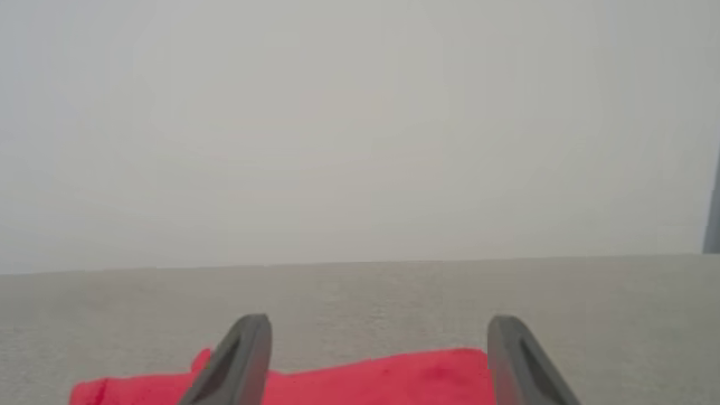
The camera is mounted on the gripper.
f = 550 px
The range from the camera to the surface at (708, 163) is 57 cm.
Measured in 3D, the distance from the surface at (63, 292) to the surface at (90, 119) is 21 cm.
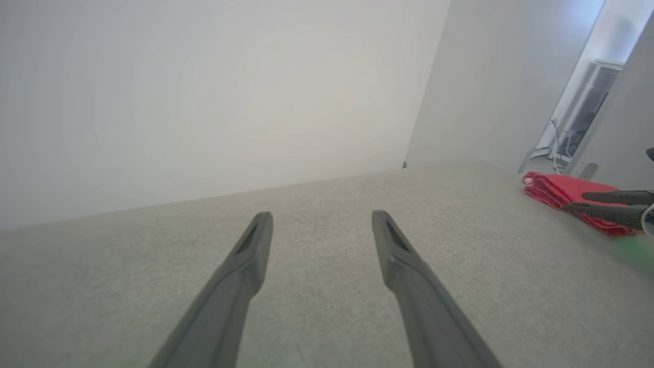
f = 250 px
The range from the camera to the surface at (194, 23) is 33 cm.
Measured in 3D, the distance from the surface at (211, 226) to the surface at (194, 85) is 24 cm.
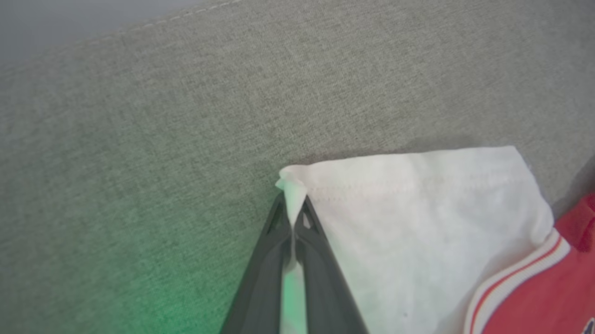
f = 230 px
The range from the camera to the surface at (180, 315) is 10 cm.
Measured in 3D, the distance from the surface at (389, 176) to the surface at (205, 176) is 9 cm.
